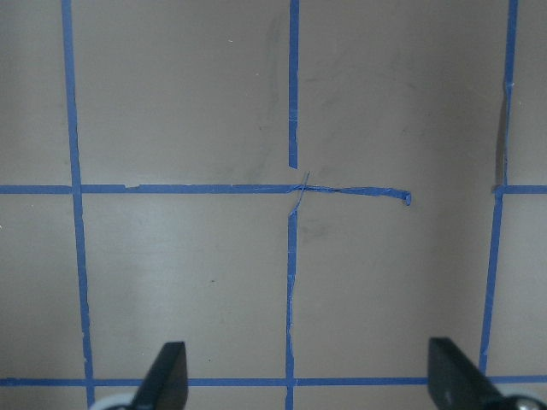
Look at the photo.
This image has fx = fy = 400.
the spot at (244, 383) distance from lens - 485 millimeters.
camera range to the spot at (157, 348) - 477 millimeters.
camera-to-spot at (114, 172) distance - 444 millimeters.
